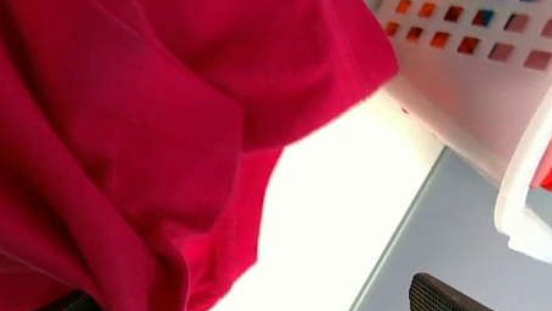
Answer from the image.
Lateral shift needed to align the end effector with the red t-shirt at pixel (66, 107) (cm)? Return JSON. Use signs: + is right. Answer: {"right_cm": -5.3}
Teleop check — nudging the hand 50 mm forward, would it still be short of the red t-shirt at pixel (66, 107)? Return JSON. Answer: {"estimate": false}
